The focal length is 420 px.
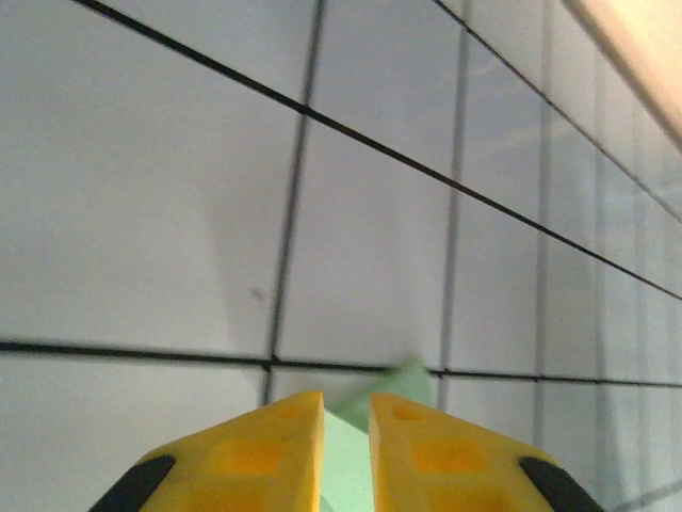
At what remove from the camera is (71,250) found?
116mm

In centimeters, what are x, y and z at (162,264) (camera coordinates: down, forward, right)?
(0.2, 13.1, -5.5)

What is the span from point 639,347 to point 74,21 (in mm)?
479

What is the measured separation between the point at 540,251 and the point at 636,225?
20.9cm

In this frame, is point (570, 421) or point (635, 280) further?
point (635, 280)

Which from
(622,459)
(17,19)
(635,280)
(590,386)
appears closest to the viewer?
(17,19)

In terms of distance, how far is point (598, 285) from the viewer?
13.58 inches

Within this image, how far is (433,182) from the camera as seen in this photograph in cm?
21.9

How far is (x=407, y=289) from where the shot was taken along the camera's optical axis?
0.658 feet

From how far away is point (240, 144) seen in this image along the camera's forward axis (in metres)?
0.151

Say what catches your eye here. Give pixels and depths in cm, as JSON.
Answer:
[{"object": "plane", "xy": [412, 376], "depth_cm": 19.5}]

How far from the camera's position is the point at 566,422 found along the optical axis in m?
0.291

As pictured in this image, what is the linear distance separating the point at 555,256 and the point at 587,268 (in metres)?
0.055

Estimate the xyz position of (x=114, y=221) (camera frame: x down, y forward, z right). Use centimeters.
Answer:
(-1.1, 12.4, -6.6)

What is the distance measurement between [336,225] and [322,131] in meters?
0.039

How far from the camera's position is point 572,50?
348mm

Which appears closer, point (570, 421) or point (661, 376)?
point (570, 421)

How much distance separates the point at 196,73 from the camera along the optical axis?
0.143m
